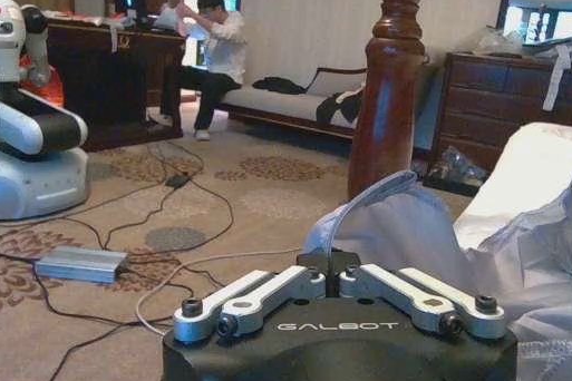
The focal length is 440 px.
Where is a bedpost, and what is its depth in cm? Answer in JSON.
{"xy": [381, 150], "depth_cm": 68.1}
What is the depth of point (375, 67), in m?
0.664
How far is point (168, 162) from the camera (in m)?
2.827
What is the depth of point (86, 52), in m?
2.747
